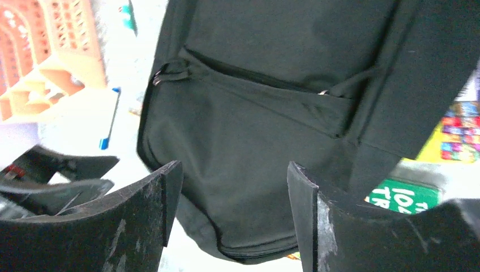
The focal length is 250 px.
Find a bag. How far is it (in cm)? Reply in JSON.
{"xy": [317, 83], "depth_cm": 22.8}
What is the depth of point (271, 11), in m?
0.238
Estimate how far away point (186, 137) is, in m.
0.348
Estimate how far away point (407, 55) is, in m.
0.188
